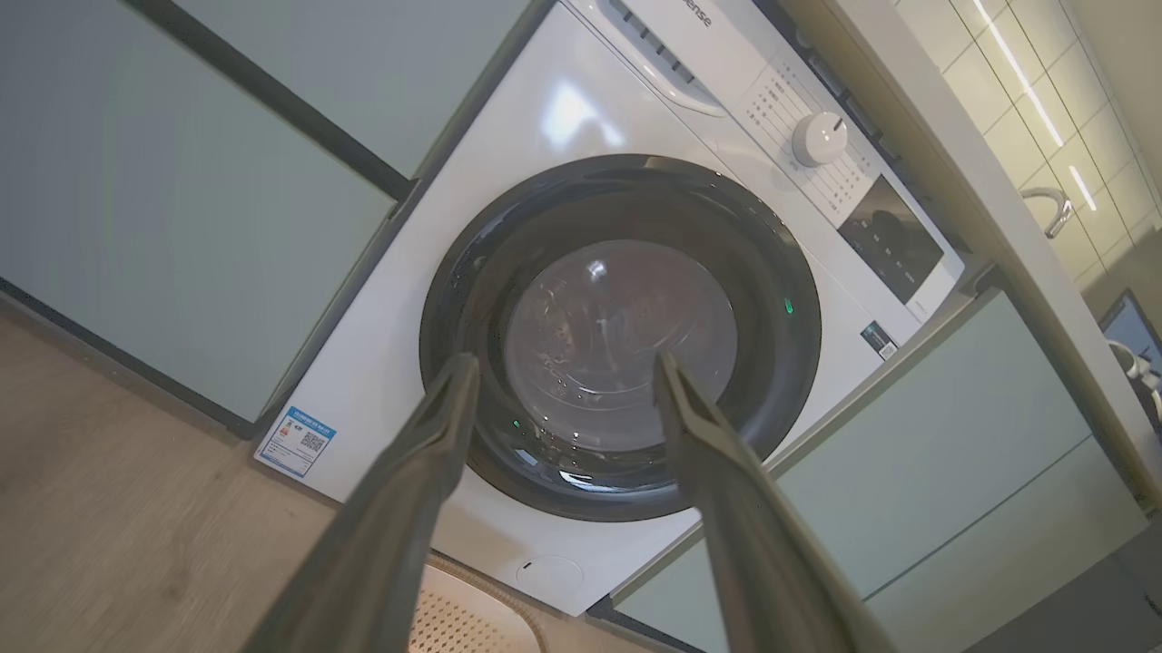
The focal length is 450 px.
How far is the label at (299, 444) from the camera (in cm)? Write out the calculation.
Real span ~ 6.5 cm
Opposite edges: (277, 430), (318, 457)
Apparent span = sqrt((318 - 277)**2 + (457 - 430)**2) = 49 px
Depth = focal length * real span / apparent span = 450 * 6.5 / 49 = 59.7 cm
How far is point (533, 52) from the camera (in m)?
0.42
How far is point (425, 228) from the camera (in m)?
0.49
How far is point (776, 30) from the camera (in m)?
0.43
